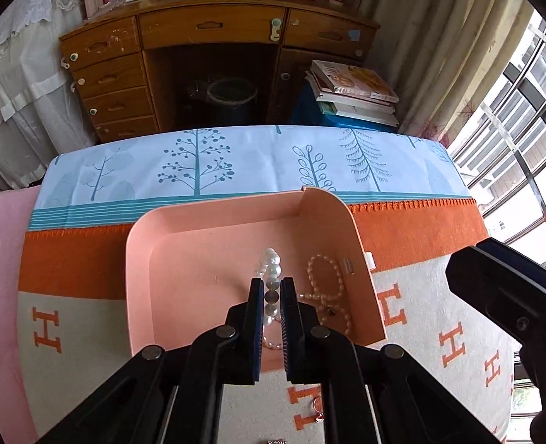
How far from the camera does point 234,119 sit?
1025 millimetres

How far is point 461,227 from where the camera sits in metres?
0.26

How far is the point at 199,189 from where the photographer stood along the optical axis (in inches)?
9.25

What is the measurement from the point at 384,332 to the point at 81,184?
13.55 inches

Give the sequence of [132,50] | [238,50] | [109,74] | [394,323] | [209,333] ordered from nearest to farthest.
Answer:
[209,333], [394,323], [132,50], [109,74], [238,50]

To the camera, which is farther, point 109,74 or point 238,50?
point 238,50

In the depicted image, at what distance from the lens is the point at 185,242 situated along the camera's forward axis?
0.20 meters

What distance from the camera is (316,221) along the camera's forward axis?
0.21 metres

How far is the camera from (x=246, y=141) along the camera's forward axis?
274mm

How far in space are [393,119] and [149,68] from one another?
892mm

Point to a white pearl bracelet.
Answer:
(272,264)

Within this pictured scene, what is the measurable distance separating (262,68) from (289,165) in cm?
92.2

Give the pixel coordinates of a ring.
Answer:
(317, 405)

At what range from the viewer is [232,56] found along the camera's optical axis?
94.0cm

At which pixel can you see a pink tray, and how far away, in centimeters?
(199, 235), 20.8 centimeters

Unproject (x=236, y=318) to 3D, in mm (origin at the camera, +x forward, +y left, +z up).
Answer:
(90, 14, -39)

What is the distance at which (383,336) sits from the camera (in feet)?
0.47

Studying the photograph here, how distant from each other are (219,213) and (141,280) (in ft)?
0.28

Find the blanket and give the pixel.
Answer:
(424, 235)

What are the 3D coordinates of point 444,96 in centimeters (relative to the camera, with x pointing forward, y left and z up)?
(43.3, -44.6, 32.7)

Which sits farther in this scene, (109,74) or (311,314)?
(109,74)

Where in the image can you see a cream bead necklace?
(327, 285)
